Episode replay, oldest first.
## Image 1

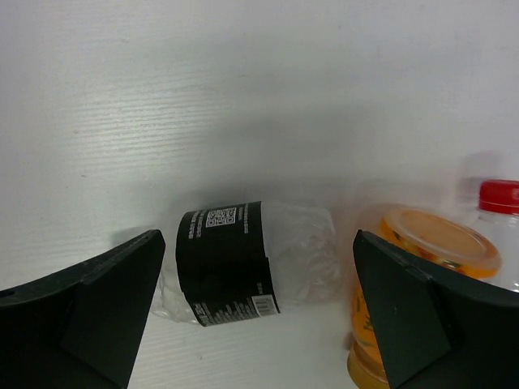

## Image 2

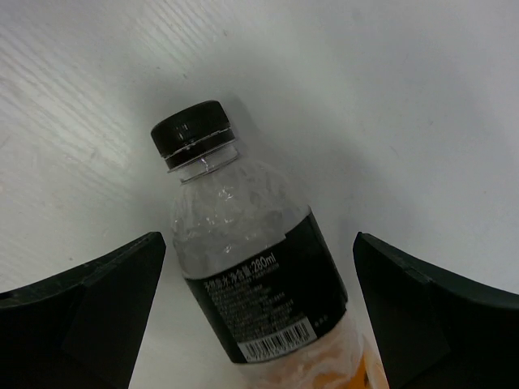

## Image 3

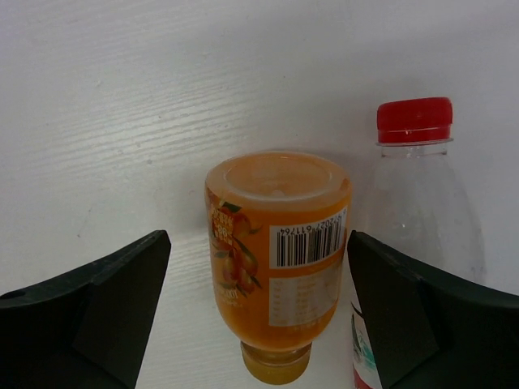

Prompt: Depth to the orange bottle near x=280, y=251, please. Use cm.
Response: Looks like 12 cm.

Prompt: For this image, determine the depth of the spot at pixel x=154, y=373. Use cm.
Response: Estimated at 20 cm.

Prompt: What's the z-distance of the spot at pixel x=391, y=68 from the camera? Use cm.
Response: Maybe 17 cm.

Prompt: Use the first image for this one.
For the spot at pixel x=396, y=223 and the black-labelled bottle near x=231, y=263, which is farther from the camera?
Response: The spot at pixel x=396, y=223, it's more distant.

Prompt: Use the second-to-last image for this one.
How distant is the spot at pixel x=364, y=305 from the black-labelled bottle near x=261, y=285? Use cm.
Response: About 12 cm, straight-line.

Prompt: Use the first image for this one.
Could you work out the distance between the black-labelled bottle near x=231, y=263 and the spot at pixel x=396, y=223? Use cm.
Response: It comes to 10 cm.

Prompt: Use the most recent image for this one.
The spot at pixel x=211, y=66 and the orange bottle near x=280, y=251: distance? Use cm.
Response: My estimate is 11 cm.

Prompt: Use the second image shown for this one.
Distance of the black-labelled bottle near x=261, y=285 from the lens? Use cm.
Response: Looks like 12 cm.

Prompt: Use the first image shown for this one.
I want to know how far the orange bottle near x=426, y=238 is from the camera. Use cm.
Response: The camera is 16 cm from the orange bottle near x=426, y=238.

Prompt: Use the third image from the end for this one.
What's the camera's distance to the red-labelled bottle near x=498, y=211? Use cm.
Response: The depth is 19 cm.

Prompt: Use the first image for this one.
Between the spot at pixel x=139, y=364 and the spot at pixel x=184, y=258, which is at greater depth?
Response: That would be the spot at pixel x=139, y=364.

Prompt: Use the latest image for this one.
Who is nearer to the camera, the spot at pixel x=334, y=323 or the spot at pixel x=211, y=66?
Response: The spot at pixel x=211, y=66 is nearer the lens.

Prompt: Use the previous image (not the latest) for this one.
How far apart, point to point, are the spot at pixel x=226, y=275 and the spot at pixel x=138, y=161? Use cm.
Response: Estimated: 7 cm.

